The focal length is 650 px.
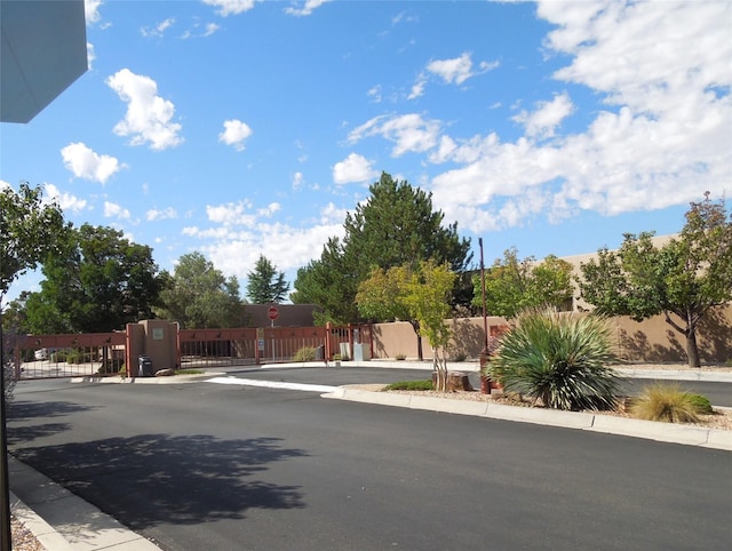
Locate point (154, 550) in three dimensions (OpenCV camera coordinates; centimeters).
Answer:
(-180, 234, 550)

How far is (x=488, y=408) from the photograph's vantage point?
1273 centimetres

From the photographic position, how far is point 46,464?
9.28 meters

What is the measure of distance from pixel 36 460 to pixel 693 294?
60.6ft

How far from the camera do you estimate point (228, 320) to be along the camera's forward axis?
44625 millimetres

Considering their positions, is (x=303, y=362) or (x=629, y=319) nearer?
(x=629, y=319)

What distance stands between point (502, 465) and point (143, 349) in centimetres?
2104

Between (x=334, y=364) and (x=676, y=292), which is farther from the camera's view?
(x=334, y=364)

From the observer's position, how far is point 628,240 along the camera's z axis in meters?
21.7

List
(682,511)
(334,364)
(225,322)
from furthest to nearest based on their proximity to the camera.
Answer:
(225,322)
(334,364)
(682,511)

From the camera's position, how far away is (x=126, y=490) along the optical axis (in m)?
7.56

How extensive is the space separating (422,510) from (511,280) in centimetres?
2176

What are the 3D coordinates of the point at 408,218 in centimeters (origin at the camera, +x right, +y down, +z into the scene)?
(222, -293, 3347)

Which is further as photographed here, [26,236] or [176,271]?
[176,271]

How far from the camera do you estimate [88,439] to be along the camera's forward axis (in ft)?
36.7

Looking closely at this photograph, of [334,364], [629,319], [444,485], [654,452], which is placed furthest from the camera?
[334,364]

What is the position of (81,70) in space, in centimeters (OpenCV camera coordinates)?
(-261, -189, 594)

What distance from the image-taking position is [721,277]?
1945 centimetres

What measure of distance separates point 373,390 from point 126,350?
44.3 feet

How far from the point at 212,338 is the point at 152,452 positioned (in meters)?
20.3

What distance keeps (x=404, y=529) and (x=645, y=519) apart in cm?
226

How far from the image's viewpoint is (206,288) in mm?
45594

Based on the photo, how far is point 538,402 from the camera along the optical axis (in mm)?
12695
